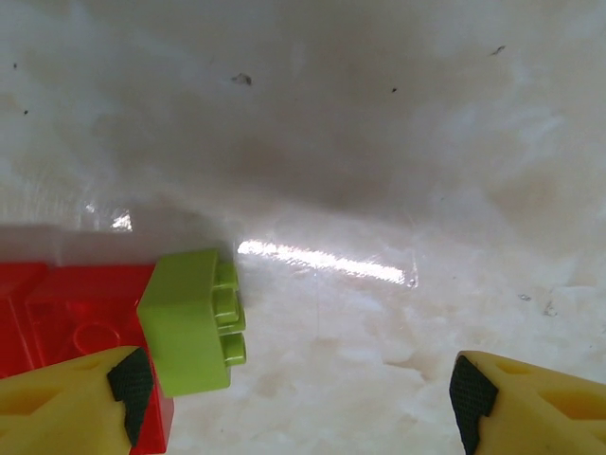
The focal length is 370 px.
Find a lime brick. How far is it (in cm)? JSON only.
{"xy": [189, 322], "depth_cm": 9.9}
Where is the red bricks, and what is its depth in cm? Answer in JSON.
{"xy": [66, 313], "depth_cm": 10.4}
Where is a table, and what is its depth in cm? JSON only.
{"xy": [378, 141], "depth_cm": 11.8}
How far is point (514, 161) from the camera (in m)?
0.127
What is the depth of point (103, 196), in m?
0.113
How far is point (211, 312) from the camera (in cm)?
9.8
